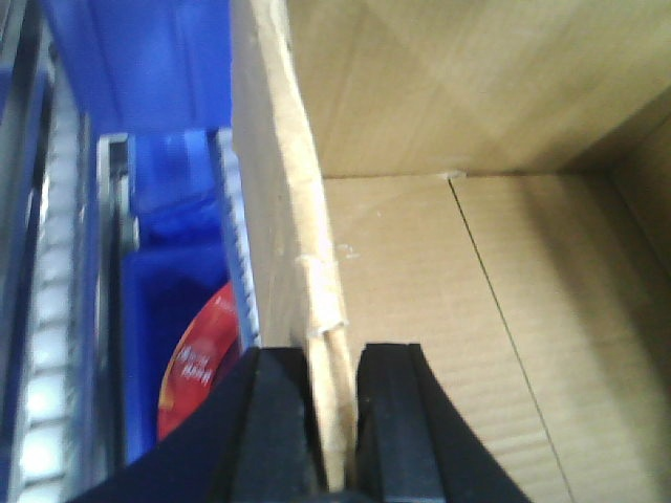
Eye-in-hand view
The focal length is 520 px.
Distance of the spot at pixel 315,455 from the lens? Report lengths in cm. Looks like 8.2 cm.
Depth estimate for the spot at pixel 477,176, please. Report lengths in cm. I'd say 39.4 cm.
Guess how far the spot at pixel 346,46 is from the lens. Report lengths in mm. Somewhere near 256 mm.
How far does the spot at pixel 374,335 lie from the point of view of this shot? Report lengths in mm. Close to 312 mm.
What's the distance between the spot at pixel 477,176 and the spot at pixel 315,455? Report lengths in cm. Around 34.2 cm, point to point.
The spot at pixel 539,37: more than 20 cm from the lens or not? Yep.
